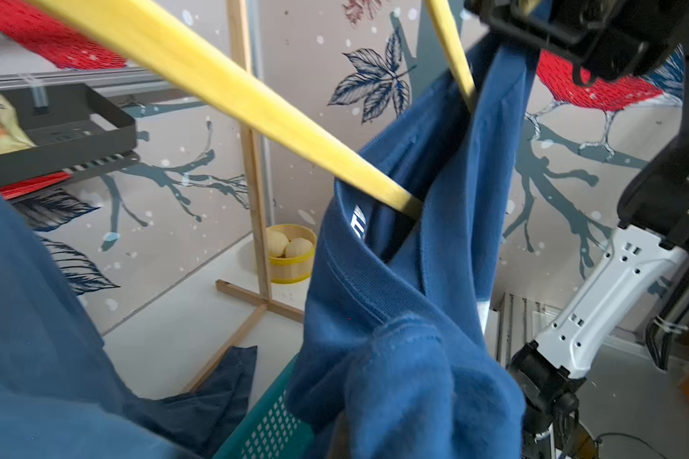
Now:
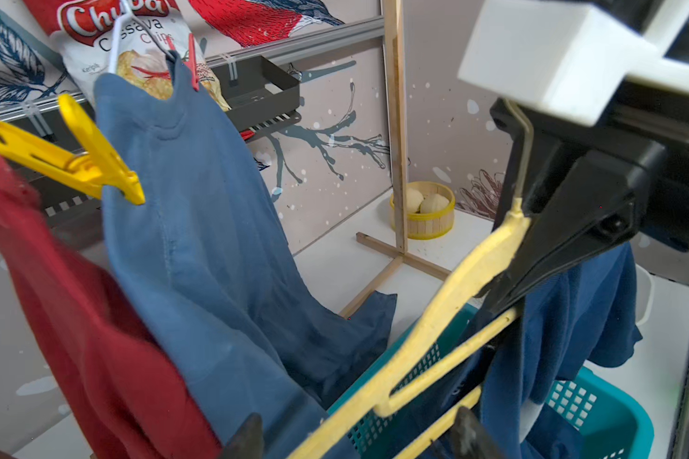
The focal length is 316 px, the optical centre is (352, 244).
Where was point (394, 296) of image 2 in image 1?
[254, 349]
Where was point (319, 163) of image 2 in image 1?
[170, 204]
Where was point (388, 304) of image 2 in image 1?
[247, 359]
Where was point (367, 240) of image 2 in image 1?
[228, 288]
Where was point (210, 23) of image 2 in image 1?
[6, 33]
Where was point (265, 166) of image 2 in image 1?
[93, 207]
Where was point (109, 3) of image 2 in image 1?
out of view
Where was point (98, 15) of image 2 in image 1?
out of view
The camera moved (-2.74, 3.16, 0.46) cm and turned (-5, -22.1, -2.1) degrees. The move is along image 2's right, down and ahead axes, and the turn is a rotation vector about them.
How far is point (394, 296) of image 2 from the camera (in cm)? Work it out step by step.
Same point in image 1: (254, 349)
Lens distortion: small, but non-square pixels can throw off triangulation
Depth ≈ 63.7 cm
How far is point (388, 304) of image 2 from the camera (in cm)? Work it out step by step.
Same point in image 1: (247, 359)
Lens distortion: small, but non-square pixels can throw off triangulation
Depth ≈ 62.3 cm
